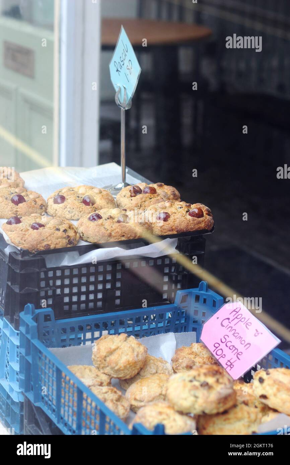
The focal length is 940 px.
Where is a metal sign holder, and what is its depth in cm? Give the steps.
Pixel: (123, 153)
Endpoints: (115, 197), (124, 85)
Span in pixels = √((124 - 115)² + (197 - 85)²) = 112 px
Physical span ≈ 16.3 cm
Distance from the camera = focal length × physical span / span in pixels = 940 × 16.3 / 112 = 136.8 cm
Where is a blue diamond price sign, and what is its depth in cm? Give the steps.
Pixel: (125, 67)
Endpoints: (122, 26), (126, 103)
Span in pixels = √((126 - 122)² + (103 - 26)²) = 77 px
Physical span ≈ 10.9 cm
Distance from the camera = focal length × physical span / span in pixels = 940 × 10.9 / 77 = 133.1 cm
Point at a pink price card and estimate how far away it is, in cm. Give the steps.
Pixel: (237, 339)
Endpoints: (212, 315), (260, 359)
Span in pixels = √((260 - 212)² + (359 - 315)²) = 65 px
Physical span ≈ 7.5 cm
Distance from the camera = focal length × physical span / span in pixels = 940 × 7.5 / 65 = 108.5 cm
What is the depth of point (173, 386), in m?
0.984
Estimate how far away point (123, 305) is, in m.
1.182
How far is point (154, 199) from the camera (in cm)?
128.1
